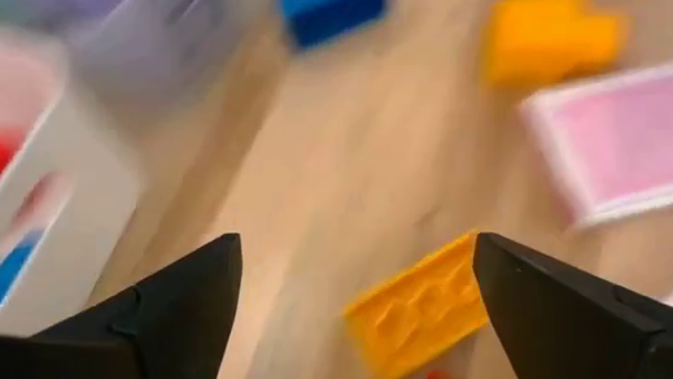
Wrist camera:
Out of point (436, 18) and point (560, 343), which one is the farther away? Answer: point (436, 18)
i need the depth for point (519, 35)
(Unit: centimetres) Just the number. Answer: 20.2
For this image, determine the depth of point (101, 161). (Unit: centimetres) Just the number. Answer: 18.3
Let me know the depth of point (337, 308). (Unit: centimetres) Just the number. Answer: 19.1
i need the depth for point (284, 262)
(Unit: centimetres) Just the number. Answer: 20.0
I'd like the distance from the camera to point (265, 178). (Unit: centimetres) Just the number. Answer: 21.8
